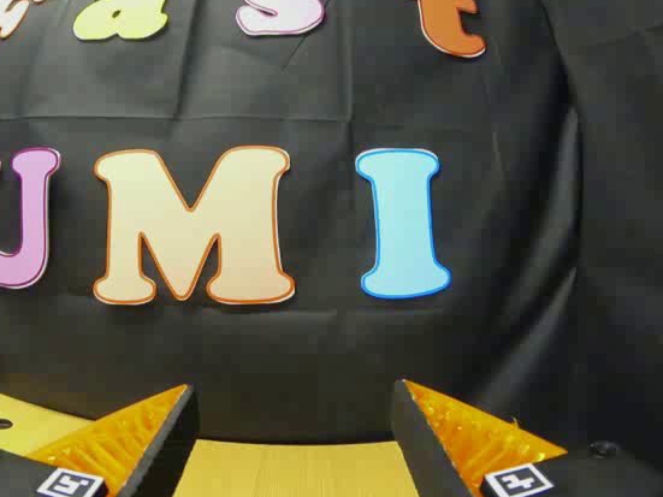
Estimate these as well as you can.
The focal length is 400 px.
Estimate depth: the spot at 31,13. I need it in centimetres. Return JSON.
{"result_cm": 49.9}
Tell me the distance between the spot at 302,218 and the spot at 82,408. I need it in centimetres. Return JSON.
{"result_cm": 61.5}
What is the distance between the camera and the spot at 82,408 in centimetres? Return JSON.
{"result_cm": 58.7}
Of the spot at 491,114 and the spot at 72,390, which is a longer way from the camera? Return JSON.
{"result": "spot at 491,114"}
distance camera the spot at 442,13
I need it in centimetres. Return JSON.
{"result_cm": 73.0}
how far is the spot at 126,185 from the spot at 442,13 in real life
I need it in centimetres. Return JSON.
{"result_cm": 81.9}
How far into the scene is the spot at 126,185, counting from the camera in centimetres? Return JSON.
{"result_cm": 58.7}
